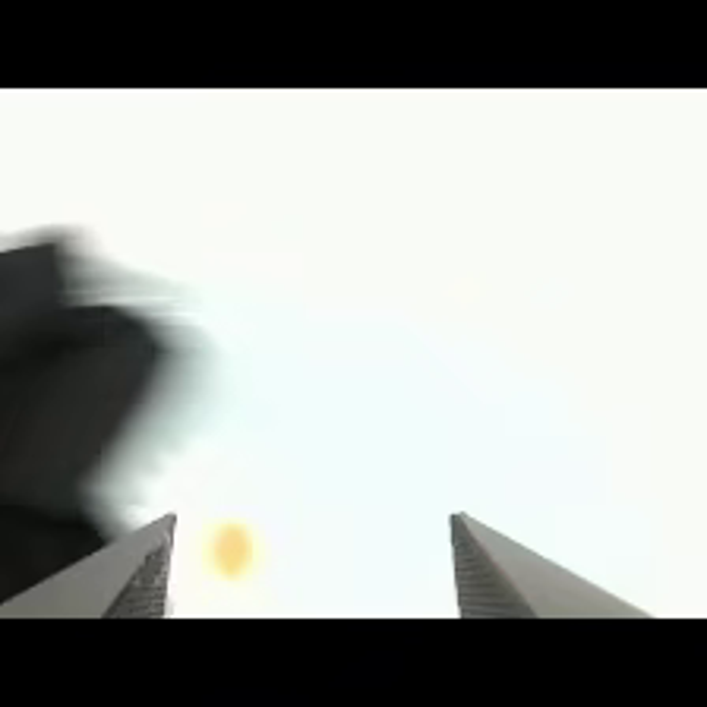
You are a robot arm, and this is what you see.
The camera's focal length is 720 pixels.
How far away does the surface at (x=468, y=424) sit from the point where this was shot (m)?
~0.338 metres
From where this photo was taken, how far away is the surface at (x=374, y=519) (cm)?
~36.5 centimetres
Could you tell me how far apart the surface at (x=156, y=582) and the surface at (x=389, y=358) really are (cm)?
~19.4 centimetres
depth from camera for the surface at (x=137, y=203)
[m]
~0.366 metres
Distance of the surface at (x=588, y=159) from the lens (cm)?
~29.3 centimetres
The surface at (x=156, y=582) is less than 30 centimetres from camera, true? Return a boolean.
true
